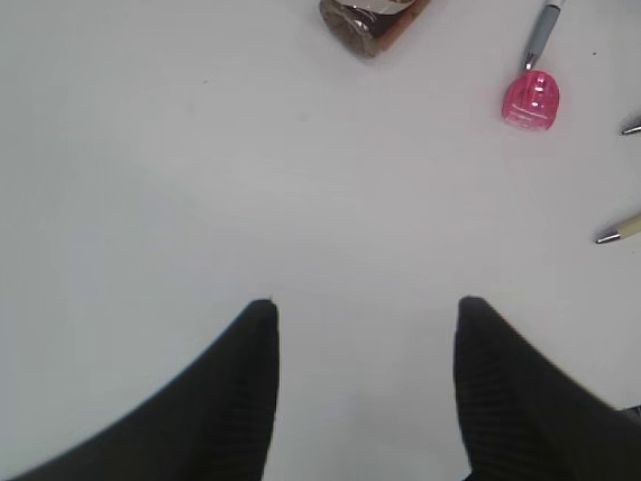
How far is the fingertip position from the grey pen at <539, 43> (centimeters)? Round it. 35 cm
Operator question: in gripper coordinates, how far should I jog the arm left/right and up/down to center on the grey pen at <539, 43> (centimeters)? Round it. 13 cm right and 3 cm up
